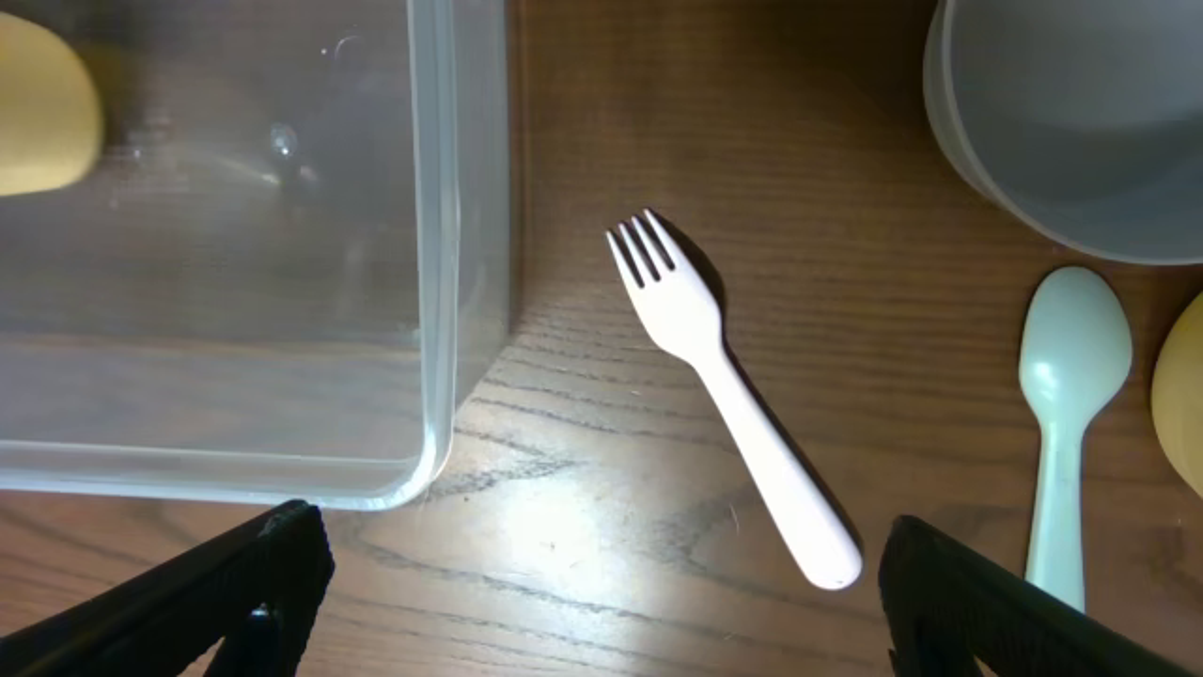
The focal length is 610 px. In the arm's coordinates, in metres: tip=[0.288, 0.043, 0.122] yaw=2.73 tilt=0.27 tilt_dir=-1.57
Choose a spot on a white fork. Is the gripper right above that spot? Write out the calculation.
White fork: pixel (673, 301)
Spot straight below the gripper: (637, 364)
Error right in the picture ≈ 0.013 m
Error up in the picture ≈ 0.025 m
Picture right, in the arm's axes = (cos(yaw), sin(yaw)) = (cos(2.73), sin(2.73)) = (-0.916, 0.400)
Picture up, in the arm's axes = (-sin(yaw), cos(yaw)) = (-0.400, -0.916)
Move = error right × picture right + error up × picture up = 0.013 × (-0.916, 0.400) + 0.025 × (-0.400, -0.916) = (-0.022, -0.018) m
Target = tip + move = (0.288, 0.043) + (-0.022, -0.018) = (0.266, 0.025) m
Distance to move = √((-0.022)² + (-0.018)²) = 0.028 m
Lined up (within 0.02 m)? 0.028 ≥ 0.02, so no
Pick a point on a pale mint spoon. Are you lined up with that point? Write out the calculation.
Pale mint spoon: pixel (1076, 354)
Spot straight below the gripper: (637, 364)
Error right in the picture ≈ 0.146 m
Error up in the picture ≈ 0.011 m
Picture right, in the arm's axes = (cos(yaw), sin(yaw)) = (cos(2.73), sin(2.73)) = (-0.916, 0.400)
Picture up, in the arm's axes = (-sin(yaw), cos(yaw)) = (-0.400, -0.916)
Move = error right × picture right + error up × picture up = 0.146 × (-0.916, 0.400) + 0.011 × (-0.400, -0.916) = (-0.138, 0.048) m
Target = tip + move = (0.288, 0.043) + (-0.138, 0.048) = (0.150, 0.091) m
Distance to move = √((-0.138)² + 0.048²) = 0.146 m
Lined up (within 0.02 m)? 0.146 ≥ 0.02, so no
